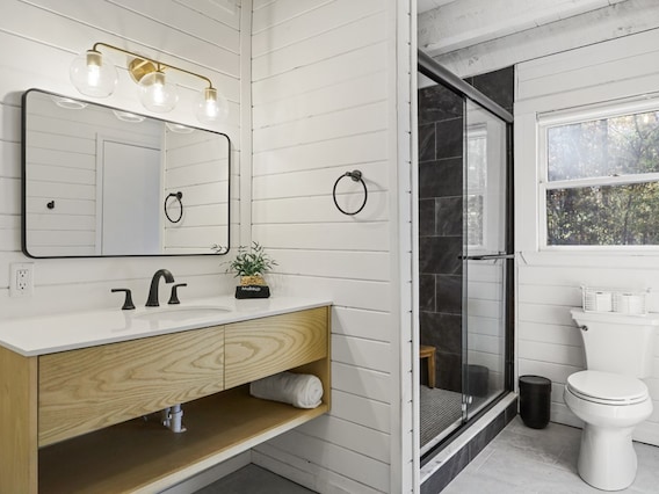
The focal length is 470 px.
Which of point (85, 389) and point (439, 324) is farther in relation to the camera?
point (439, 324)

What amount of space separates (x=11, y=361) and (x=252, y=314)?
74cm

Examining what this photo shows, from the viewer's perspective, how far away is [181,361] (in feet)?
4.86

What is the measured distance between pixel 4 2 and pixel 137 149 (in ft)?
2.06

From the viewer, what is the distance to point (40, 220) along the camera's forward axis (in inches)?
64.6

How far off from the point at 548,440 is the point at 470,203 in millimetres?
1458

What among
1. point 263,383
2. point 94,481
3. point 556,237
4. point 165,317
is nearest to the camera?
point 94,481

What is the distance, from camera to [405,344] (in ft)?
6.24

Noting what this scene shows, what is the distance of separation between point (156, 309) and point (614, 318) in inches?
95.4

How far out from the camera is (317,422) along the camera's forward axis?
2.13 m

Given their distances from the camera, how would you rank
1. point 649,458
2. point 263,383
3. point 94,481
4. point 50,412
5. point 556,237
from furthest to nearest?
point 556,237
point 649,458
point 263,383
point 94,481
point 50,412

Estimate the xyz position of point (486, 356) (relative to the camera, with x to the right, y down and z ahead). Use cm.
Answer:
(100, 69, 295)

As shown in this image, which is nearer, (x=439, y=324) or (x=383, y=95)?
(x=383, y=95)

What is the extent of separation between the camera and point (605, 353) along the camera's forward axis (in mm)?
2641

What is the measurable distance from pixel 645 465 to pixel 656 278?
1.01m

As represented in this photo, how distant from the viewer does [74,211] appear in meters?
1.74

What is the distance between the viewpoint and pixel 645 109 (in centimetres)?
273

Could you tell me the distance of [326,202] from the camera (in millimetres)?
2092

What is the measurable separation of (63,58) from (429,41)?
2.26 metres

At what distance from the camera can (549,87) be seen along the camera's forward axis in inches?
118

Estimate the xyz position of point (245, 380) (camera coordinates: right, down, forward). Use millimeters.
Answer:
(-305, 485, 1684)

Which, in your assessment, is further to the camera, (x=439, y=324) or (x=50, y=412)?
(x=439, y=324)

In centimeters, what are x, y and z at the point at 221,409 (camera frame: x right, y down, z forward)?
(-47, 71, 202)
